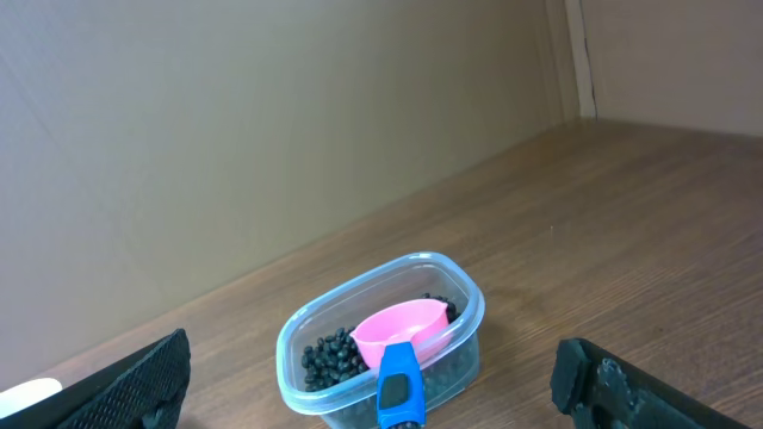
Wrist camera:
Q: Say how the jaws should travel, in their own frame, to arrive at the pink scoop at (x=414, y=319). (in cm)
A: 2.7 cm right, 12.2 cm down, 16.0 cm forward
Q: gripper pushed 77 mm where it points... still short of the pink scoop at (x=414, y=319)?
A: Yep
